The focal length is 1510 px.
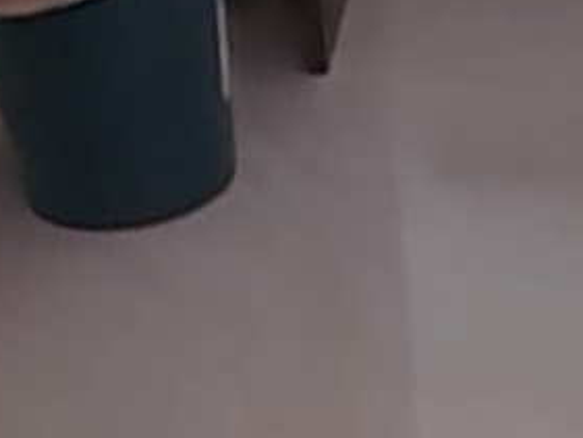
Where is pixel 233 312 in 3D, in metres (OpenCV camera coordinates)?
(-0.046, 0.076, 1.228)

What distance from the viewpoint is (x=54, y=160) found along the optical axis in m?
1.281

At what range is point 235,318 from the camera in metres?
1.222

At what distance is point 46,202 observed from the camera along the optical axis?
1322 millimetres

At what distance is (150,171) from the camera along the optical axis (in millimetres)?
1205

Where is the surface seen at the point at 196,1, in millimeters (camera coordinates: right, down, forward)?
(-72, -167, 1179)

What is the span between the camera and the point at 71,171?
49.98 inches

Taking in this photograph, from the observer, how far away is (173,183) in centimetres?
118.9

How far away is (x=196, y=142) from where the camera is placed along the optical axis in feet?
3.999

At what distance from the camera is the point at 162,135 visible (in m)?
1.198

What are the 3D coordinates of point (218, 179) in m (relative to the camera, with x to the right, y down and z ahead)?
(-0.057, -0.031, 1.223)

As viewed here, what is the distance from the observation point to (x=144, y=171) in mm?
1206
